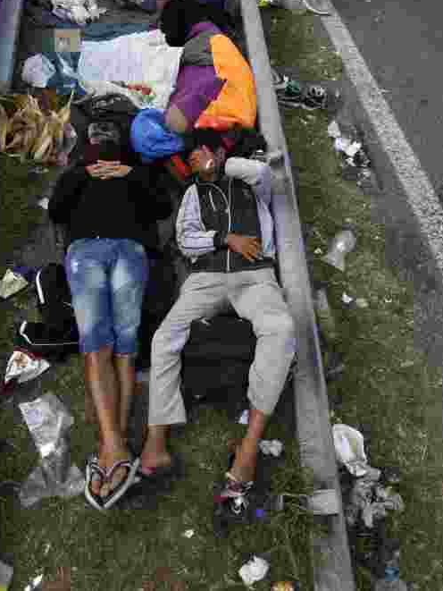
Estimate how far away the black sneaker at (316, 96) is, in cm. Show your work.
Opposite edges: (303, 98), (336, 98)
Physical size across the view: about 38.4 cm
Size in the image = 336 - 303 = 33 px
Focal length: about 470 px
Depth = focal length * physical size / size in the image = 470 * 38.4 / 33 = 546.9 cm
